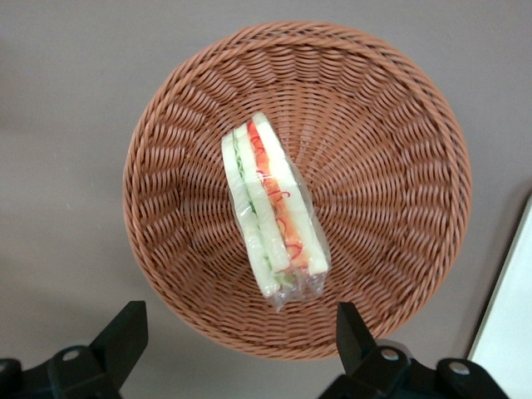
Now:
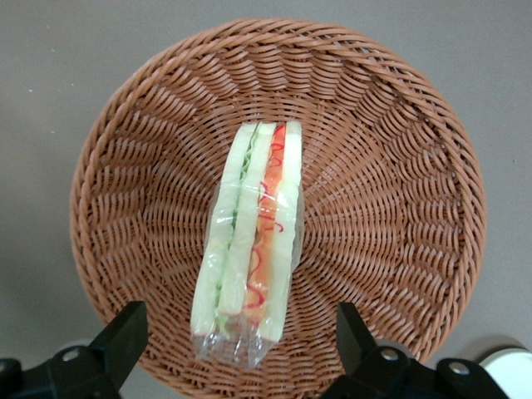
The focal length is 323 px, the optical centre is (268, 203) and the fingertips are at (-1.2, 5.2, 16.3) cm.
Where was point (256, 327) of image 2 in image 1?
[306, 269]
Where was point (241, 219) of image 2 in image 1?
[257, 203]
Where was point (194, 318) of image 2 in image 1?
[262, 286]
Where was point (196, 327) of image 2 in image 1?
[266, 290]
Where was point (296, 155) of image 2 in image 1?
[272, 139]
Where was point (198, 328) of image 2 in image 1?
[268, 291]
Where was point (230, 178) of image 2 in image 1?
[234, 181]
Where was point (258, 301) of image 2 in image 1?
[298, 250]
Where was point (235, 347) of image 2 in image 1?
[299, 289]
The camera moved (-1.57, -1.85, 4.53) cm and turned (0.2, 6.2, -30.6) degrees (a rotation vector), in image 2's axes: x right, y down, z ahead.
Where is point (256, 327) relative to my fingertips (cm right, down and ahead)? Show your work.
Match in image 1: (306, 269)
Lens distortion: small
Without the rotation = (306, 269) rotated by (-0.2, -6.2, 30.6) degrees = (233, 271)
Disparity in y = 271 - 327 = -56 px
Pixels from centre = 271 - 203 = 68 px
Depth = (focal length * move down - pixels from centre * move ahead) / disparity = (323 * (-1.85) - 68 * 4.53) / (-56) = (-597.55 - 308.04) / (-56) = -905.59 / (-56) = 16.2 cm
Right of the camera = (x - centre x) * depth / focal length = (256 - 268) * 16.2 / 323 = -0.6 cm
Down from the camera = (y - centre y) * depth / focal length = (327 - 203) * 16.2 / 323 = 6.2 cm
Offset = (right, down, depth) - fingertips = (-0.6, 6.2, 16.2) - (-1.2, 5.2, 16.3) = (0.6, 1.0, -0.1) cm
Between the fingers? yes
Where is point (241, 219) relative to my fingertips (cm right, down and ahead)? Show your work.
Match in image 1: (257, 203)
Lens distortion: small
Without the rotation = (257, 203) rotated by (-0.2, -6.2, 30.6) degrees = (225, 189)
Disparity in y = 189 - 219 = -30 px
Pixels from centre = 189 - 203 = -14 px
Depth = (focal length * move down - pixels from centre * move ahead) / disparity = (323 * (-1.85) - (-14) * 4.53) / (-30) = (-597.55 - (-63.42)) / (-30) = -534.13 / (-30) = 17.8 cm
Right of the camera = (x - centre x) * depth / focal length = (241 - 268) * 17.8 / 323 = -1.5 cm
Down from the camera = (y - centre y) * depth / focal length = (219 - 203) * 17.8 / 323 = 0.9 cm
Offset = (right, down, depth) - fingertips = (-1.5, 0.9, 17.8) - (-1.2, 5.2, 16.3) = (-0.3, -4.3, 1.5) cm
Between the fingers? no
